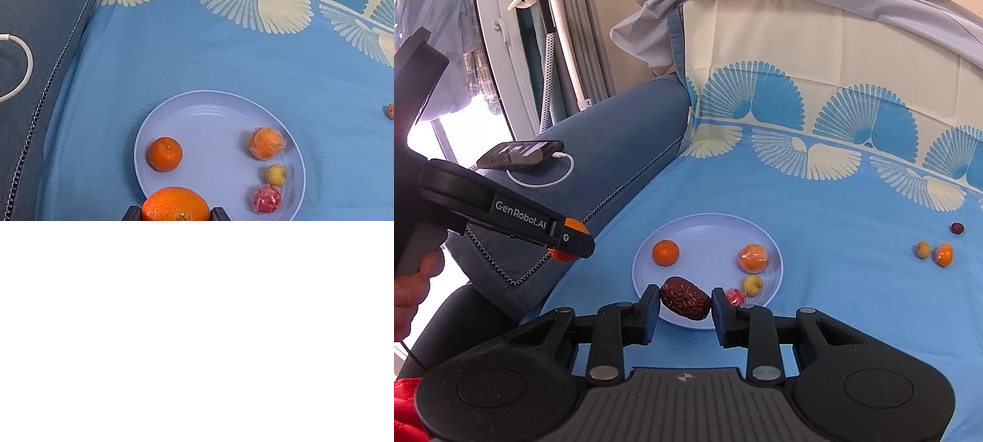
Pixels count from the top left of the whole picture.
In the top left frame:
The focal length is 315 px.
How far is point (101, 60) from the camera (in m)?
0.43
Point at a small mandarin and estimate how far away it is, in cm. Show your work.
Position in the image: (163, 154)
Opposite edges: (151, 167), (177, 141)
Span in pixels = √((177 − 151)² + (167 − 141)²) = 37 px
True span ≈ 4.0 cm
Distance = focal length × true span ÷ span in pixels = 315 × 4.0 ÷ 37 = 34.1 cm
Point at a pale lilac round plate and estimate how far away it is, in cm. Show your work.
Position in the image: (211, 109)
Opposite edges: (139, 129), (306, 182)
Span in pixels = √((306 − 139)² + (182 − 129)²) = 175 px
True span ≈ 20.3 cm
Distance = focal length × true span ÷ span in pixels = 315 × 20.3 ÷ 175 = 36.5 cm
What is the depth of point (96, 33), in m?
0.46
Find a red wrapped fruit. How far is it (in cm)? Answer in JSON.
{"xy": [266, 199], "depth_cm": 32.6}
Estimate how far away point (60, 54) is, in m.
0.38
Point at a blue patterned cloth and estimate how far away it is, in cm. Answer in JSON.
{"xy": [334, 59], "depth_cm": 52.8}
